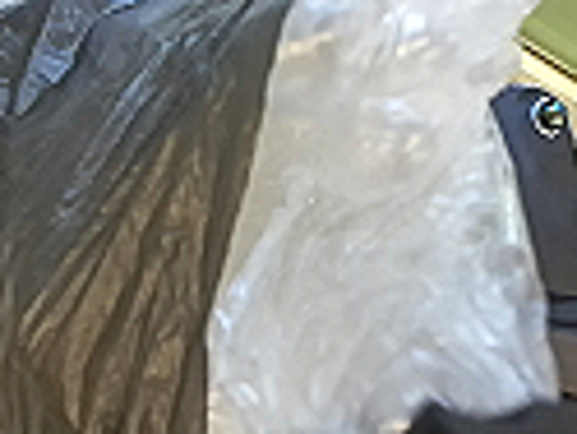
**Depth of point 542,94 from the viewer?
(A) 125.9 centimetres (B) 26.4 centimetres (C) 12.1 centimetres (D) 57.6 centimetres**
(D)

**For this image, determine the depth of point 560,122.
(A) 25.7 centimetres (B) 57.7 centimetres (C) 38.6 centimetres**
(B)

**how far away is point 556,205 from the camera in this shot
(A) 56.1 centimetres (B) 30.5 centimetres**
(A)

**Compute the depth of point 551,251 in camera coordinates.
(A) 14.1 centimetres (B) 104.1 centimetres (C) 27.4 centimetres (D) 53.4 centimetres**
(D)

**How far are point 556,205 and point 542,94 from each other?
(A) 27.1 centimetres (B) 15.6 centimetres**
(B)

